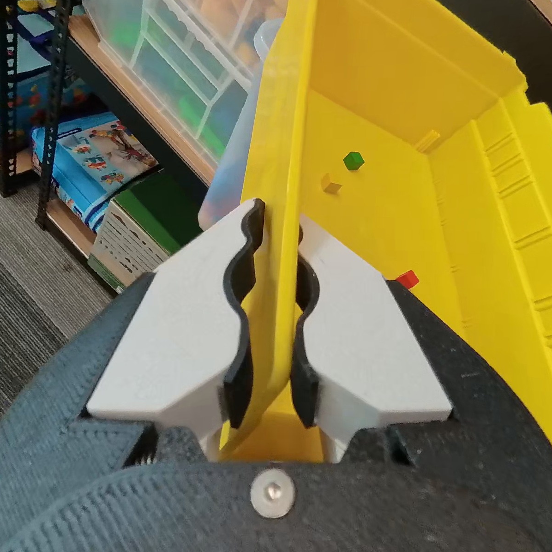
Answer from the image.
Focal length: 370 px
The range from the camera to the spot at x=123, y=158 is 106 centimetres.
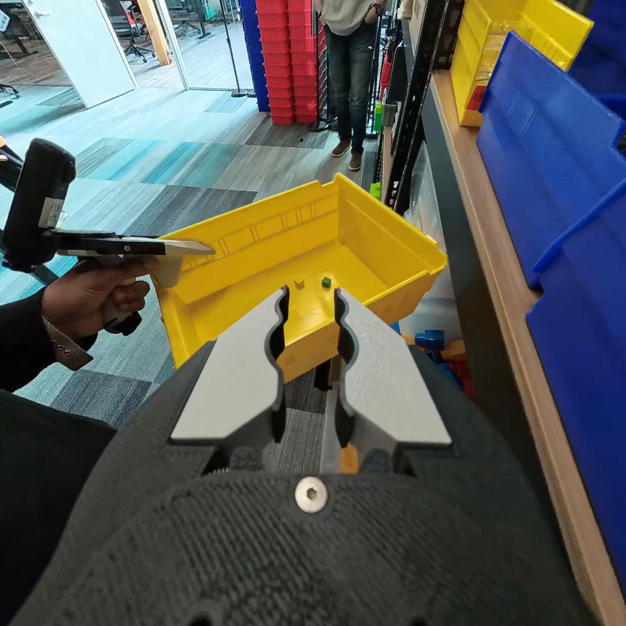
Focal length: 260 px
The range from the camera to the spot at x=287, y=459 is 116 centimetres.
